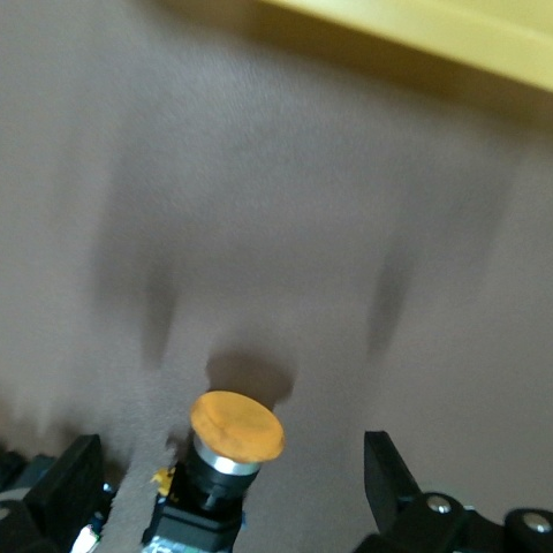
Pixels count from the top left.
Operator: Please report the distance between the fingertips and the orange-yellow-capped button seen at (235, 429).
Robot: 4mm
